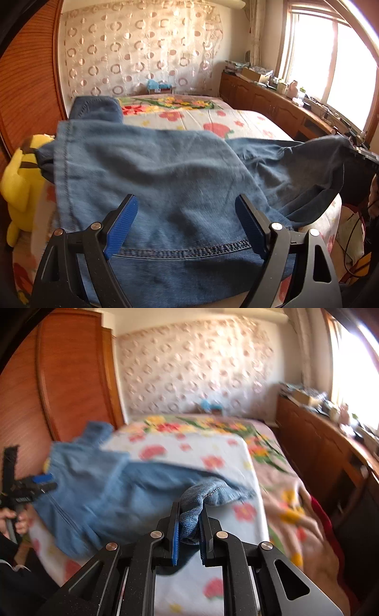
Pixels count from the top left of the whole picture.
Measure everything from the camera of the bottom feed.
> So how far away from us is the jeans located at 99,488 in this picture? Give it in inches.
It's roughly 11.2 in from the lens.
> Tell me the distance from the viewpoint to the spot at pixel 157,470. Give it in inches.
Approximately 12.6 in.
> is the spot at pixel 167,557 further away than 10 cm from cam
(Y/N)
N
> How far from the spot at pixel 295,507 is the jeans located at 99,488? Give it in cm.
Roughly 69.1 cm.
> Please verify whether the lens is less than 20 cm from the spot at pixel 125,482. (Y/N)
N
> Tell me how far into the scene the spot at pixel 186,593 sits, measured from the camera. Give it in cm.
Estimated at 13.7 cm.
